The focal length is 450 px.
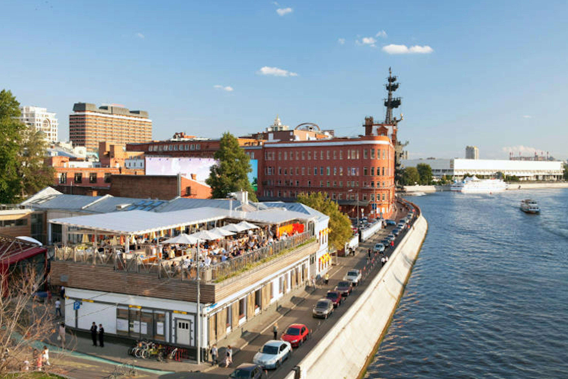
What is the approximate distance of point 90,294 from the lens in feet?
85.8

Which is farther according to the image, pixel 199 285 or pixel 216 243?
pixel 216 243

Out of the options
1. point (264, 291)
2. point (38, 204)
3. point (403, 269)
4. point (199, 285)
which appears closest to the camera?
point (199, 285)

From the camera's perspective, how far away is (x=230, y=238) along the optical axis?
3491 cm

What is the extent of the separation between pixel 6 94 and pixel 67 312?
37243 millimetres

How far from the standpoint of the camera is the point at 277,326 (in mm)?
30185

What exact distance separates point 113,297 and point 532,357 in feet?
96.4

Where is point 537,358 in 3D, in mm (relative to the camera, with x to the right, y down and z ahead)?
(18478, 12256, 32511)

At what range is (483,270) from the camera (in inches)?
2281

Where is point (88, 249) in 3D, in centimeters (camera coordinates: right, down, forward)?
(-1180, 362, 2693)

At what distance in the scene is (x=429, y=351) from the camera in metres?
33.5

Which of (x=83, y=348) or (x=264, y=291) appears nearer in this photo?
(x=83, y=348)

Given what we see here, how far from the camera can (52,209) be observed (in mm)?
44167

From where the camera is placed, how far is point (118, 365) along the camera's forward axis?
2219cm

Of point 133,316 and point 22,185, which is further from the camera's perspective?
point 22,185

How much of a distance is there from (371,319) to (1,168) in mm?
45051

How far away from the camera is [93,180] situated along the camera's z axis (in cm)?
7989

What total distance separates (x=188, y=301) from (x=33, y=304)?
915cm

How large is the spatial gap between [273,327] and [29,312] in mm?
15828

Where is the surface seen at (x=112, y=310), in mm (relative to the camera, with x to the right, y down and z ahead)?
(-9863, 6951, 25732)

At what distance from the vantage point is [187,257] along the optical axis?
92.0 feet

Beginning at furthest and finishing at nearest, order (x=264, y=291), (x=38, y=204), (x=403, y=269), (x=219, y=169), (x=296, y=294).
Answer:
(x=219, y=169) → (x=403, y=269) → (x=38, y=204) → (x=296, y=294) → (x=264, y=291)

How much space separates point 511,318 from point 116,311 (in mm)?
33813
